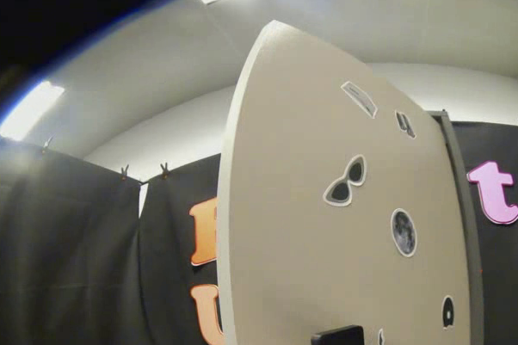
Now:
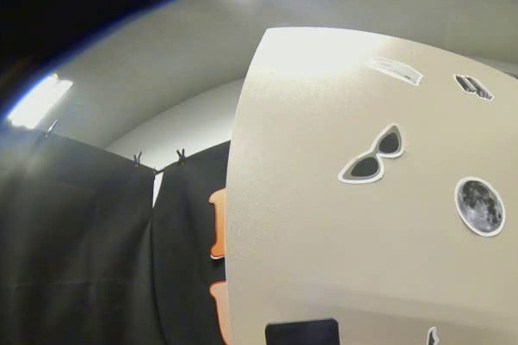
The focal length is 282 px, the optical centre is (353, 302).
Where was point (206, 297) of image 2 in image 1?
[187, 299]
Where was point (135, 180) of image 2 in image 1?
[123, 191]
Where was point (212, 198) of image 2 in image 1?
[193, 211]
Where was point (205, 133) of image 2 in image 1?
[186, 147]
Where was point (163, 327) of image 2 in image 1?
[150, 326]
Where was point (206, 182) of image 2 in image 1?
[187, 196]
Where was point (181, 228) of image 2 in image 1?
[165, 237]
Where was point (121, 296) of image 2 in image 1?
[113, 298]
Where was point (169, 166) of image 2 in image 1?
[152, 178]
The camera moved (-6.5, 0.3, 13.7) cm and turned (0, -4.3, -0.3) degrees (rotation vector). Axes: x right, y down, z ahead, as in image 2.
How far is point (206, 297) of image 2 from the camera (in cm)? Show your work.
In image 1: (187, 299)
Lens distortion: too large to triangulate
Depth: about 93.0 cm
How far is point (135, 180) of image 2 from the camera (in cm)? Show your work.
In image 1: (123, 191)
Lens distortion: too large to triangulate
Depth: about 81.4 cm
